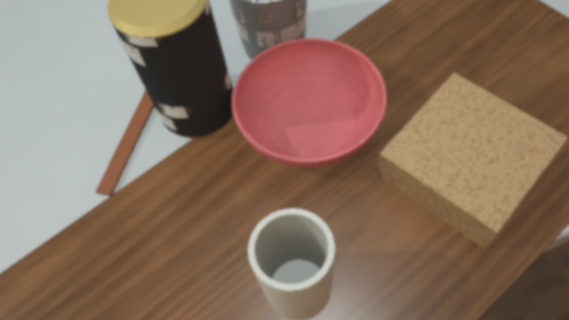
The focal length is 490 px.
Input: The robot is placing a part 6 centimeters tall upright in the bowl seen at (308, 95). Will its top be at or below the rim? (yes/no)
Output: no
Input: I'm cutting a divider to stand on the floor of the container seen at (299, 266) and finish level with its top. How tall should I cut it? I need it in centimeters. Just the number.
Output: 8
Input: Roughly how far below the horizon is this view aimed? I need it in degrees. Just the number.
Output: 58
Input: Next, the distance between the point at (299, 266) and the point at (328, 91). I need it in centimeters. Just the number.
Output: 16
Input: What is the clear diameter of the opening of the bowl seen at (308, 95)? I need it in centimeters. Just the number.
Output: 11
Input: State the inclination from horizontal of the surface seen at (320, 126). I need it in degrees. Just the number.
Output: 0
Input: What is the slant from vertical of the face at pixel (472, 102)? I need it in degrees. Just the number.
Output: 90
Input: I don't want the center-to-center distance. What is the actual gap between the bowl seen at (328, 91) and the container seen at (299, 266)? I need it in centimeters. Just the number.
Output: 6
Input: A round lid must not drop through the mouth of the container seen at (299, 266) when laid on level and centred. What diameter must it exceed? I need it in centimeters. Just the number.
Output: 4
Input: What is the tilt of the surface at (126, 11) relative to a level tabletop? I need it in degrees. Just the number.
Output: 1
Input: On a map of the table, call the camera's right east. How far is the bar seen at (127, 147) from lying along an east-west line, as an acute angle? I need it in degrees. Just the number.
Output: 75
